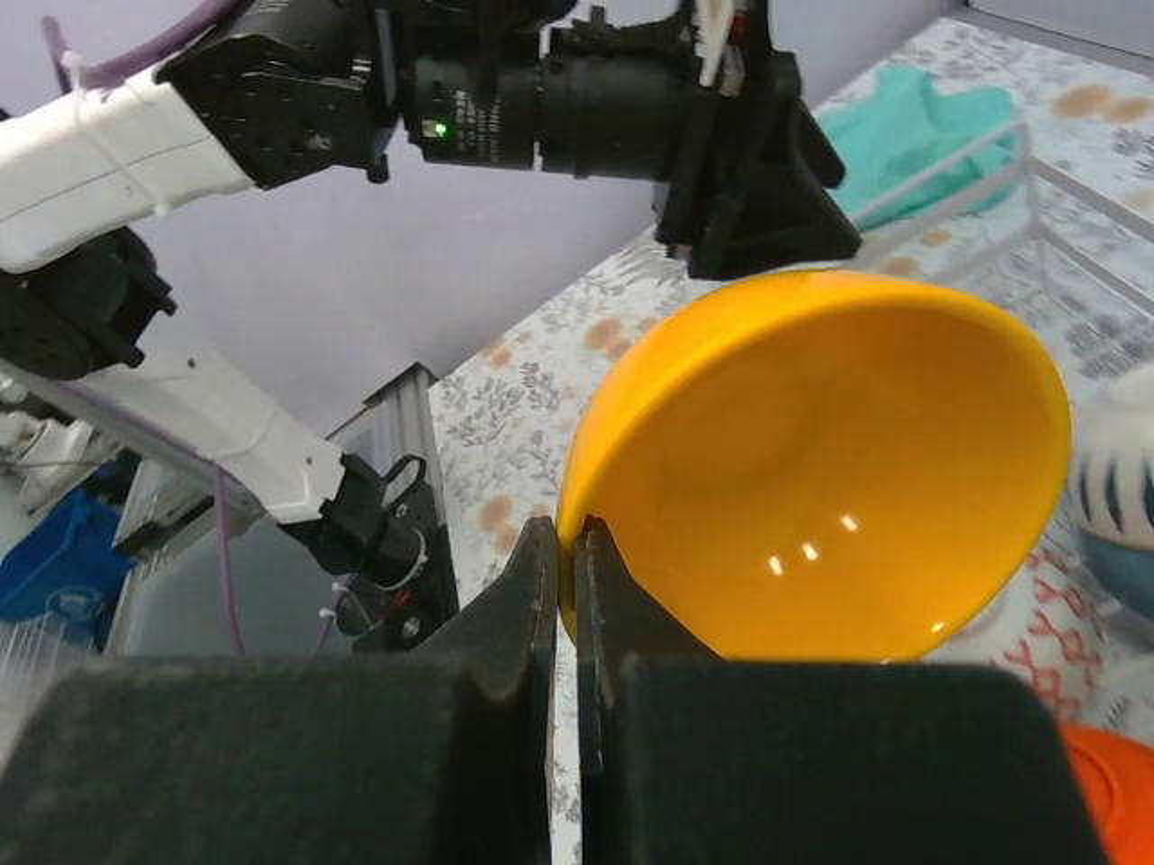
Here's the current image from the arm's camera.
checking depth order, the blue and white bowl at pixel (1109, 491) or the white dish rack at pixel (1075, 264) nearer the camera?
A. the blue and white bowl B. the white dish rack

A

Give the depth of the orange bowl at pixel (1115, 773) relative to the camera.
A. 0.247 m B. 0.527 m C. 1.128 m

A

